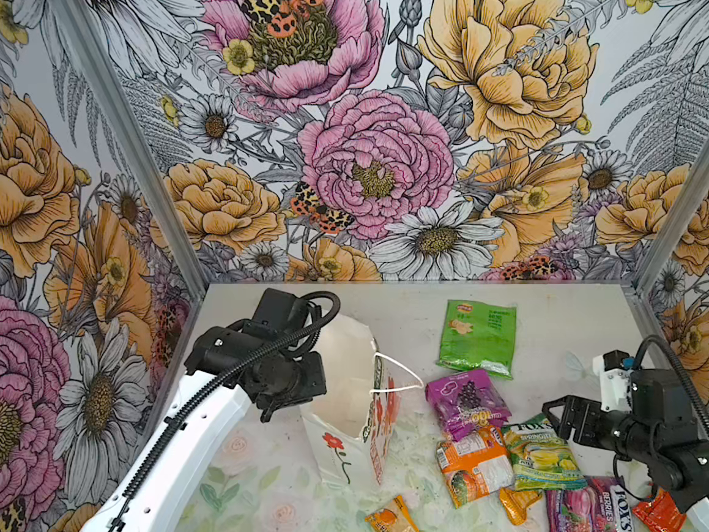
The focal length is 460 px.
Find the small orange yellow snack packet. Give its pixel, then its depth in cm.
(393, 525), 82.7 cm
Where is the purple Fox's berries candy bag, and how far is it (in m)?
(601, 510), 0.830 m
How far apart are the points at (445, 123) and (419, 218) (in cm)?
23.3
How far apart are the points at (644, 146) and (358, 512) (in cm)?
94.8
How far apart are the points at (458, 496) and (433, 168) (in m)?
0.68
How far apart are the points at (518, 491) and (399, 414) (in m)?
0.28
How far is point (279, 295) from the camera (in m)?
0.57
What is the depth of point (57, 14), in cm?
74.7
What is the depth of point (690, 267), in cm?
108.6
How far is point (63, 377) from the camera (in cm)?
76.5
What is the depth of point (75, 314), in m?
0.80
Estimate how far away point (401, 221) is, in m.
1.11
